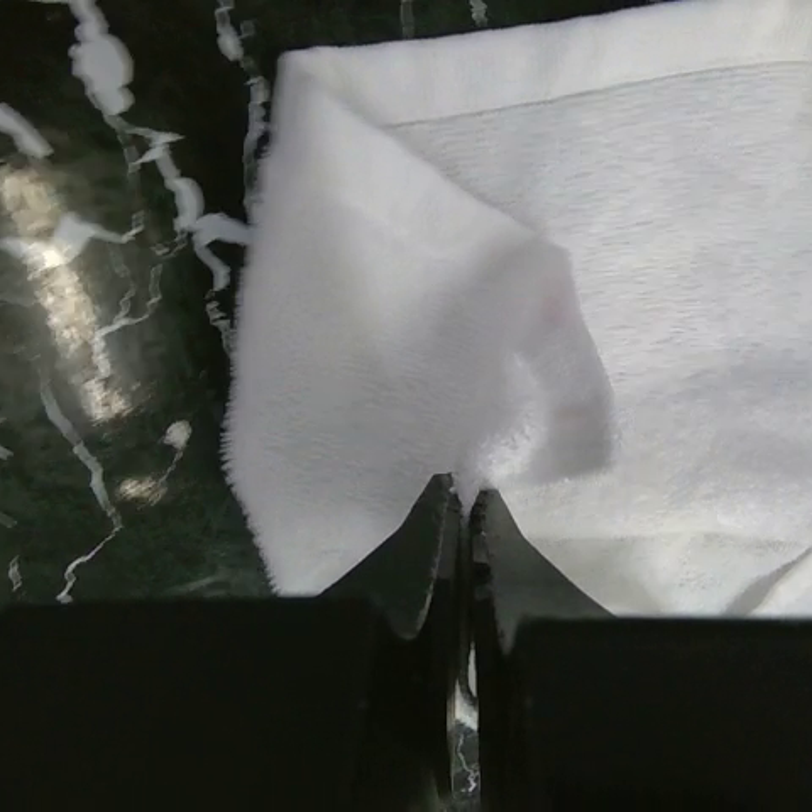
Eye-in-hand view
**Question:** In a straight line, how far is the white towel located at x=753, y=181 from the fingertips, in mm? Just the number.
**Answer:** 112

